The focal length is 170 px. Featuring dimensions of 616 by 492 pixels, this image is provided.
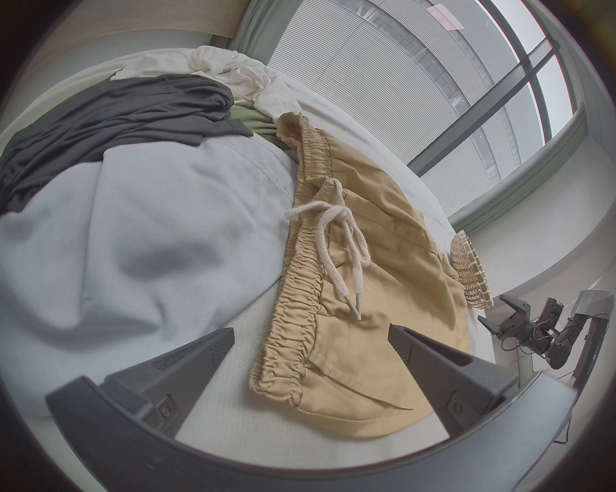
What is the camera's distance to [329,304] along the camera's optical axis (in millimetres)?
119

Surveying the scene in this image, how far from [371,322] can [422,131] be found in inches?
58.89

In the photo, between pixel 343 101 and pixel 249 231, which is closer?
pixel 249 231

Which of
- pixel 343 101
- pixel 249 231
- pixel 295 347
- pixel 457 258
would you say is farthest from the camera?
pixel 343 101

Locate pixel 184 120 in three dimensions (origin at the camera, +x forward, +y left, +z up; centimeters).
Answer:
(10.3, 10.9, 11.2)

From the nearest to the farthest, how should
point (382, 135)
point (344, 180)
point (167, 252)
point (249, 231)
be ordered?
1. point (167, 252)
2. point (249, 231)
3. point (344, 180)
4. point (382, 135)

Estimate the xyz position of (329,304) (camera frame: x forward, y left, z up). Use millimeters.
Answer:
(119, -17, -44)

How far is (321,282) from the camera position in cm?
12.5

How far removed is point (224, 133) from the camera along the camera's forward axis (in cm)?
11.9

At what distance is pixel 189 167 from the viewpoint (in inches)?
3.46

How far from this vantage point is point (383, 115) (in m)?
0.905

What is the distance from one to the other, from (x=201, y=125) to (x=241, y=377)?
193 mm

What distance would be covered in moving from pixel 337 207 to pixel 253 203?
0.067 meters

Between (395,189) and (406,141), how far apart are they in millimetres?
1324

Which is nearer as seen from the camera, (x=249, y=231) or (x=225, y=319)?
(x=225, y=319)

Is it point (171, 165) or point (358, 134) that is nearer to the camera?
point (171, 165)

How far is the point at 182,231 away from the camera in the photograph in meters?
0.072

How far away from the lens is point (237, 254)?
10.2cm

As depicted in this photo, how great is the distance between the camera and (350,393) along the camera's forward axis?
0.314ft

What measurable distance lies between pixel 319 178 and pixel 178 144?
123 mm

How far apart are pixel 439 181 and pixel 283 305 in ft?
5.526

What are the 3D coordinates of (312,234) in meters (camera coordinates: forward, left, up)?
(0.135, -0.004, 0.010)

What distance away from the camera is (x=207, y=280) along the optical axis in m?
0.082
